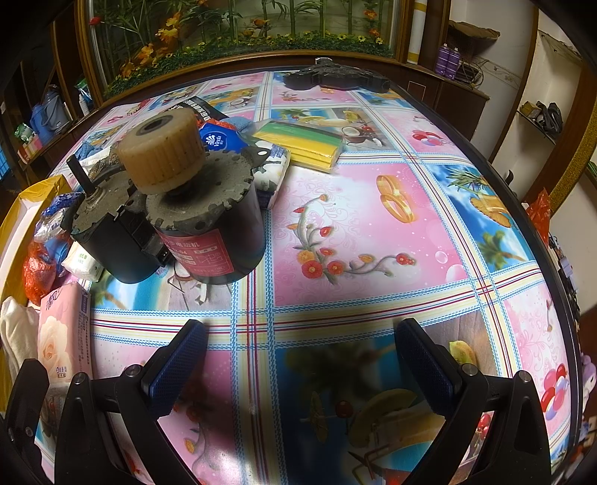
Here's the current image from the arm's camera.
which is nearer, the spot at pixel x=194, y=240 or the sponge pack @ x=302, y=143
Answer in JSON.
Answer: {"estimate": "spot at pixel x=194, y=240"}
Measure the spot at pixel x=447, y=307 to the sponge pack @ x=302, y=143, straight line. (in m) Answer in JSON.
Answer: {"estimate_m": 0.172}
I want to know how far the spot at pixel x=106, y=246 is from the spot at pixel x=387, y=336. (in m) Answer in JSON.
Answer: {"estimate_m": 0.170}
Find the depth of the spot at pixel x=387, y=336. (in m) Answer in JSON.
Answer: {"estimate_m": 0.115}
